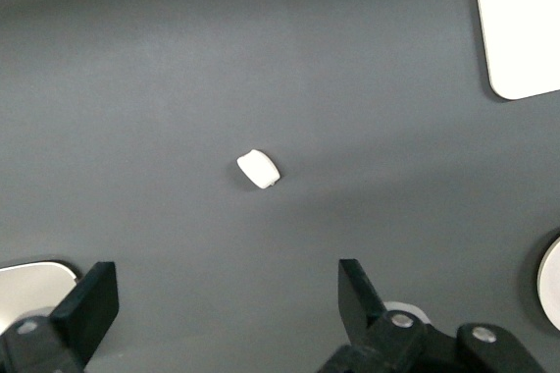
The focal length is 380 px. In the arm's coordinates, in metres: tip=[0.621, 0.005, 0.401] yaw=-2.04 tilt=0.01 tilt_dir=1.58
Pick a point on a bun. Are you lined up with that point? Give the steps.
Bun: at (257, 168)
Spot straight below the gripper: (249, 159)
Gap right in the image ≈ 0.011 m
Gap up in the image ≈ -0.012 m
Image right, in the arm's axes = (cos(yaw), sin(yaw)) = (cos(-2.04), sin(-2.04)) = (-0.452, -0.892)
Image up, in the arm's axes = (-sin(yaw), cos(yaw)) = (0.892, -0.452)
Move = gap right · image right + gap up · image up = 0.011 · (-0.452, -0.892) + (-0.012) · (0.892, -0.452) = (-0.016, -0.004) m
New position = tip + move = (0.621, 0.005) + (-0.016, -0.004) = (0.605, 0.001) m
Length of the move = √((-0.016)² + (-0.004)²) = 0.016 m
Lined up (within 0.02 m)? 0.016 < 0.02, so yes
